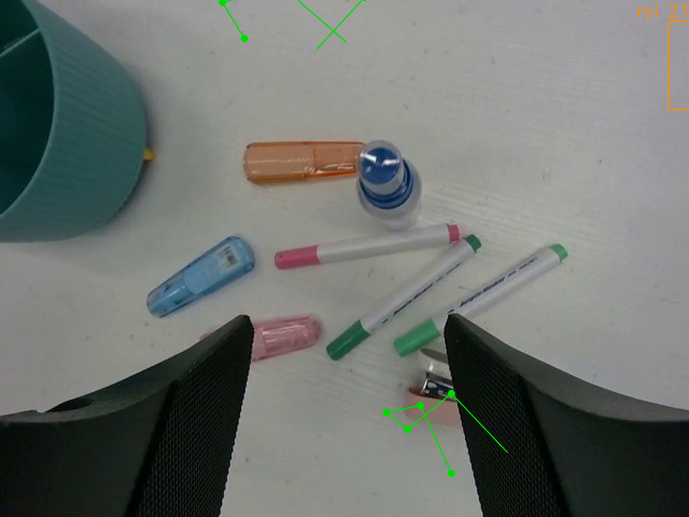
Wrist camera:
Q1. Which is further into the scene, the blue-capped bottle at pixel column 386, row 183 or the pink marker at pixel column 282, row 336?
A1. the pink marker

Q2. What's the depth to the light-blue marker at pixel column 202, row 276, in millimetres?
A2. 287 millimeters

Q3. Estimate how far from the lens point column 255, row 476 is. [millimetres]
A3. 299 millimeters

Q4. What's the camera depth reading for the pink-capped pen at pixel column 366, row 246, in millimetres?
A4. 279 millimeters

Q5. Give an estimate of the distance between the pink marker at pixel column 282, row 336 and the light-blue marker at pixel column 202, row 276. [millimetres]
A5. 69 millimeters

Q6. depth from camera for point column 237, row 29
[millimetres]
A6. 295 millimeters

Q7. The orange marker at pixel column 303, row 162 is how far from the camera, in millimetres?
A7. 276 millimeters

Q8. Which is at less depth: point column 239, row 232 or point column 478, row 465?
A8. point column 478, row 465

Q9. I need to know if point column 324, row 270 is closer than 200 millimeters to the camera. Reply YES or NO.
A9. NO

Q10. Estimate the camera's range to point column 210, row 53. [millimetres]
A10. 298 millimeters

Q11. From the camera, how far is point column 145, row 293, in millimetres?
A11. 309 millimeters

